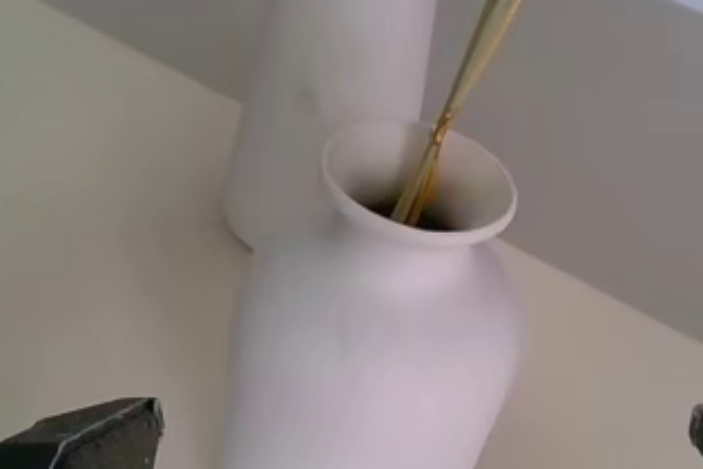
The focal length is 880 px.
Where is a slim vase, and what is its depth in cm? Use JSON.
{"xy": [333, 52], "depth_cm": 32.3}
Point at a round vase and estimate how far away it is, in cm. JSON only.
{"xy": [360, 394], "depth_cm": 22.0}
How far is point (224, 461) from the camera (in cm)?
27.1
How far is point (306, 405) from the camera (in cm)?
22.7
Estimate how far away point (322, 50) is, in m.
0.322
